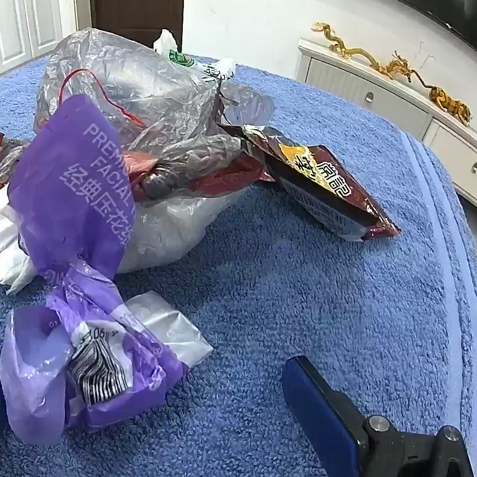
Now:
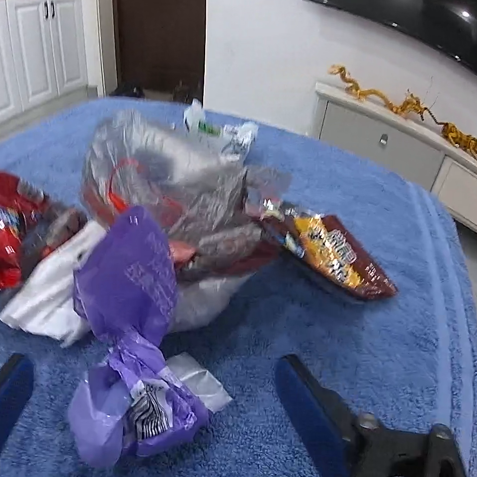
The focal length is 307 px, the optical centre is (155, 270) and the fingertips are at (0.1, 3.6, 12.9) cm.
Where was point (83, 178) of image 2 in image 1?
[37, 106]
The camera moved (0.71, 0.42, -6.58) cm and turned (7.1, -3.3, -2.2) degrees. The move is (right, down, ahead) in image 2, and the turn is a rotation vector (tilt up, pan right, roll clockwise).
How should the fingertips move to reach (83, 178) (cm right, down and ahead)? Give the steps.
Same point in image 1: (37, 106)
Lens distortion: too large to triangulate
Estimated depth ≈ 17.3 cm
Right of the camera ≈ -4.3 cm
Down from the camera ≈ -5.5 cm
Offset = (right, down, depth) - fingertips = (-4.3, -5.5, 17.3) - (0.1, 3.6, 12.9) = (-4.4, -9.1, 4.4) cm
Between the fingers? no
